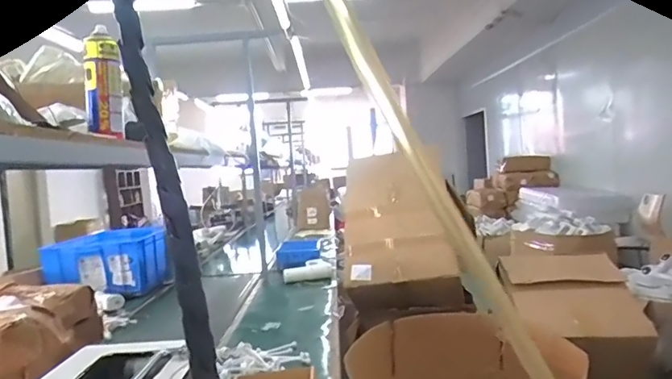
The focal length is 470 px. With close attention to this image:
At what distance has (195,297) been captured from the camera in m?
0.239

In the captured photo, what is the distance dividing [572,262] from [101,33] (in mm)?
1857

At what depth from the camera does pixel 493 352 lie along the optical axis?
5.583ft

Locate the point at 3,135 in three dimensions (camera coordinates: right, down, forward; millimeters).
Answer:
(-381, -61, 539)

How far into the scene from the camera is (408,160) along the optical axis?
5.765 ft

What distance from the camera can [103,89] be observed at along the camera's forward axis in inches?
34.85

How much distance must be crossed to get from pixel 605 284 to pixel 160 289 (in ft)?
6.156

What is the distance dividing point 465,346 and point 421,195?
582 mm

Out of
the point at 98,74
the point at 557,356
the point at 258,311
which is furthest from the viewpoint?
the point at 258,311

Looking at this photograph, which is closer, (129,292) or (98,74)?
(98,74)

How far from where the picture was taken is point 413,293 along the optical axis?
6.300ft

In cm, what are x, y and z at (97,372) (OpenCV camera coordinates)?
(-27.7, 21.2, 54.5)

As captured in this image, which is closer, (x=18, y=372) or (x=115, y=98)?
(x=115, y=98)

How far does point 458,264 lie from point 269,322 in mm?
731

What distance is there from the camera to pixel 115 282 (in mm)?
1908

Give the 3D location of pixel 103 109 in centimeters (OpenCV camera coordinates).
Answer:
(-44.1, -15.2, 89.2)

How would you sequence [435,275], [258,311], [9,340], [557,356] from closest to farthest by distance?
1. [9,340]
2. [557,356]
3. [258,311]
4. [435,275]

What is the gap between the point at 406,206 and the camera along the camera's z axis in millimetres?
1943

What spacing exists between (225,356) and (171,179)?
3.615ft

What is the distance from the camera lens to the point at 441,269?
70.94 inches

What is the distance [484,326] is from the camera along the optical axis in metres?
1.703

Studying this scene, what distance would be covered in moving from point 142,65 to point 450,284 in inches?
70.40

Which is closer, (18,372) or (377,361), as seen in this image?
(18,372)
